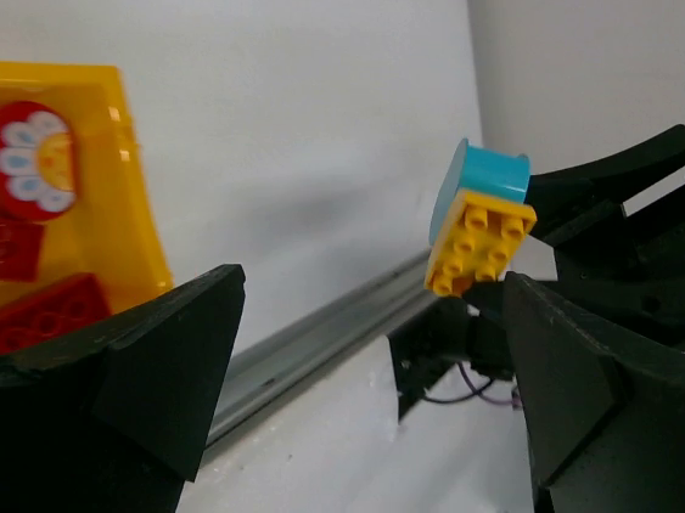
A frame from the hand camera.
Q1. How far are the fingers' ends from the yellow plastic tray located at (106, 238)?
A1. I estimate 0.199 metres.

